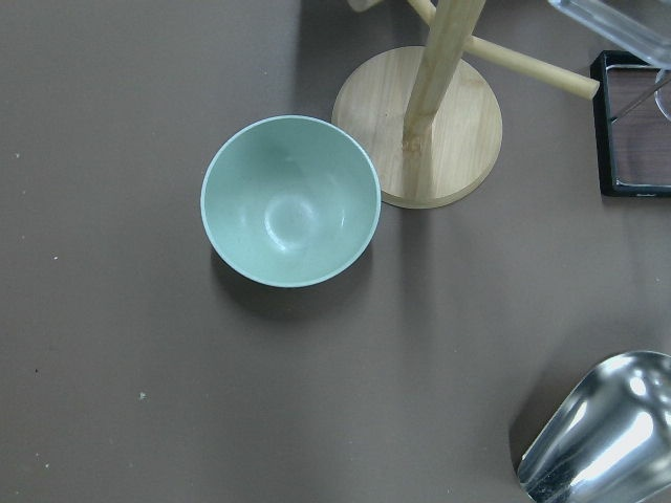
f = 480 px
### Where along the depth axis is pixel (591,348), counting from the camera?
398 millimetres

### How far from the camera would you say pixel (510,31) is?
455 millimetres

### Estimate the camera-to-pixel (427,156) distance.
419 millimetres

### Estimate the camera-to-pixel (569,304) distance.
405 millimetres

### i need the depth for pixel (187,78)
443 millimetres

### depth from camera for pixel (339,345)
397 millimetres

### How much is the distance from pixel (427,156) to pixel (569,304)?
172 millimetres

